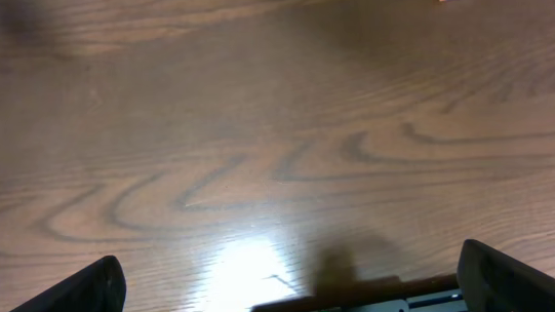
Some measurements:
Can you tell how far the point at x=436, y=111 is from the camera?
(A) 212 millimetres
(B) 415 millimetres
(B) 415 millimetres
Tell me if the point at x=157, y=141 is nearer to the camera than 600 millimetres.
(A) No
(B) Yes
(B) Yes
depth of the point at x=177, y=153
(A) 912 millimetres
(B) 439 millimetres
(C) 102 millimetres
(D) 211 millimetres
(B) 439 millimetres
How far from the camera would you say the point at x=537, y=179 is?
(A) 401 millimetres
(B) 241 millimetres
(A) 401 millimetres
What's the depth to the point at x=340, y=56?
(A) 429 millimetres
(B) 862 millimetres
(A) 429 millimetres
